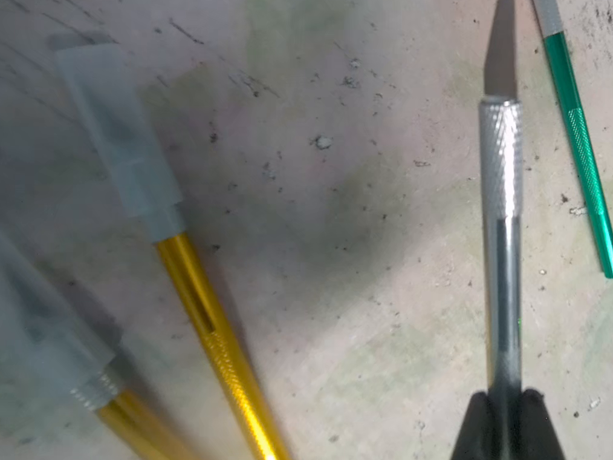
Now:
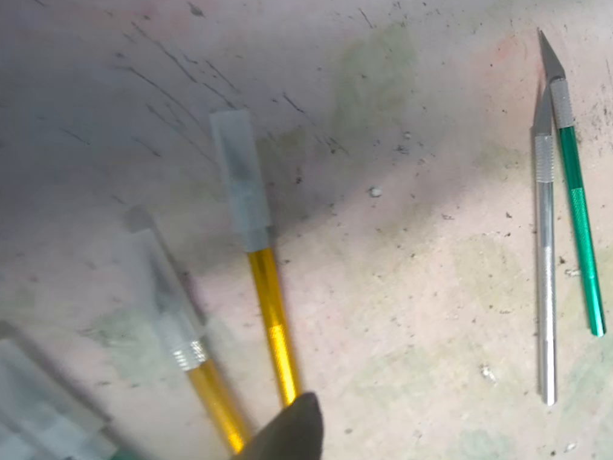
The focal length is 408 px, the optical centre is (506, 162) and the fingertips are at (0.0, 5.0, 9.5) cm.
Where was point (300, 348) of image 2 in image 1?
[255, 353]
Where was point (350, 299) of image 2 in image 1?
[311, 283]
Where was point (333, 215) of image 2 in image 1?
[270, 179]
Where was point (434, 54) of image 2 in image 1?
out of view
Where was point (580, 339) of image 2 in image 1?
[594, 286]
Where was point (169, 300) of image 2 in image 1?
[47, 323]
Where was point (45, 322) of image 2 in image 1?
out of view
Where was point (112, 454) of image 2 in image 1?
out of view
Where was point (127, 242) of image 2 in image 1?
out of view
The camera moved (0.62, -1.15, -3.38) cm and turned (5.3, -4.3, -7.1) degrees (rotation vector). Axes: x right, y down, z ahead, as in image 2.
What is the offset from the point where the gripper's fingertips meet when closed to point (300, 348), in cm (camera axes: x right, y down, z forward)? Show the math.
Match in image 1: (255, 353)
Lens distortion: small
With the camera's turn undone = (255, 353) rotated by (-5.3, 4.3, 7.1) degrees = (262, 360)
Shift in x = 262 - 300 = -38 px
Pixels from centre = 262 - 506 = -244 px
Depth = (focal length * move right - pixels from centre * move ahead) / shift = (408 * 0.62 - (-244) * (-3.38)) / (-38) = (252.96 - 824.72) / (-38) = -571.76 / (-38) = 15.0 cm
Right of the camera: about -7.5 cm
Down from the camera: about 6.4 cm
Offset = (right, down, depth) - fingertips = (-7.5, 6.4, 15.0) - (0.0, 5.0, 9.5) = (-7.5, 1.4, 5.5) cm
Between the fingers? no
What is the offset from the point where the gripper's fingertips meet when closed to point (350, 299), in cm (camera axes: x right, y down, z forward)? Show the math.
Match in image 1: (311, 283)
Lens distortion: small
With the camera's turn undone = (311, 283) rotated by (-5.3, 4.3, 7.1) degrees = (327, 297)
Shift in x = 327 - 350 = -23 px
Pixels from centre = 327 - 506 = -179 px
Depth = (focal length * move right - pixels from centre * move ahead) / shift = (408 * 0.62 - (-179) * (-3.38)) / (-23) = (252.96 - 605.02) / (-23) = -352.06 / (-23) = 15.3 cm
Right of the camera: about -5.9 cm
Down from the camera: about 4.8 cm
Offset = (right, down, depth) - fingertips = (-5.9, 4.8, 15.3) - (0.0, 5.0, 9.5) = (-5.9, -0.2, 5.8) cm
Between the fingers? no
